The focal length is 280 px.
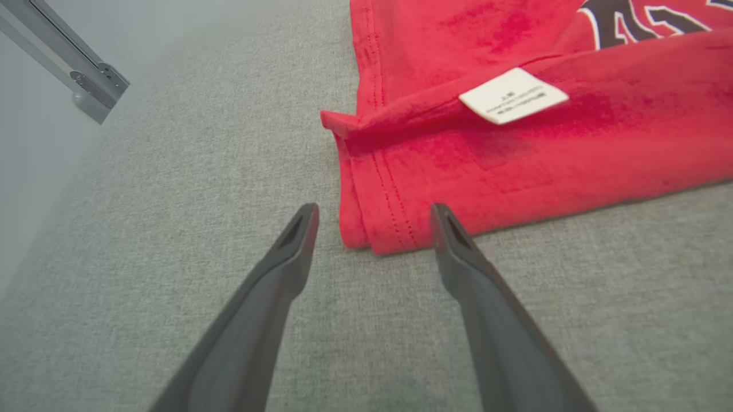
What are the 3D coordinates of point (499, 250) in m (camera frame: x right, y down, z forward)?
(0.055, 0.022, 0.114)

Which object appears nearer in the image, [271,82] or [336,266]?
[336,266]

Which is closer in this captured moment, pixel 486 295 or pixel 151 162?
pixel 486 295

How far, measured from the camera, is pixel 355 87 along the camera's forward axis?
0.590 ft

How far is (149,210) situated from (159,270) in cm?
4.6

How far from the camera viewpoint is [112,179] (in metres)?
0.196

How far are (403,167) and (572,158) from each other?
72 mm

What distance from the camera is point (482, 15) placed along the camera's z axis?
0.543 feet

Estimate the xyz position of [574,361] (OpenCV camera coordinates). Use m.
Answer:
(0.073, 0.057, 0.093)

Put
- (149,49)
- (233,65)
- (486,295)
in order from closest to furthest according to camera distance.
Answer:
1. (486,295)
2. (233,65)
3. (149,49)

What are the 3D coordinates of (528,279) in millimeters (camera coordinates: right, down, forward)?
(63, 32, 107)

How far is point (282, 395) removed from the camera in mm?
106

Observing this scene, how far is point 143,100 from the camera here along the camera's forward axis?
250 millimetres

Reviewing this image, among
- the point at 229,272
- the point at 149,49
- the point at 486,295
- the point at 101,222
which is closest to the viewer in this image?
the point at 486,295

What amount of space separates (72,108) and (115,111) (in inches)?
17.70

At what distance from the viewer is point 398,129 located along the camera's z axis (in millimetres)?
132

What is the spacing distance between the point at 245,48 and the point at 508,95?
0.766 ft

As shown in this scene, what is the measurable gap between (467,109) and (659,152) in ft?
0.265

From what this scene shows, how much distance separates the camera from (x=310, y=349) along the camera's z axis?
0.367 feet

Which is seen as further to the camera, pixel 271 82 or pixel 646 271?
pixel 271 82

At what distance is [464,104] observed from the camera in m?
0.119

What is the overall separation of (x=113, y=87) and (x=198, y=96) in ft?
2.227

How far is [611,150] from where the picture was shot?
115mm
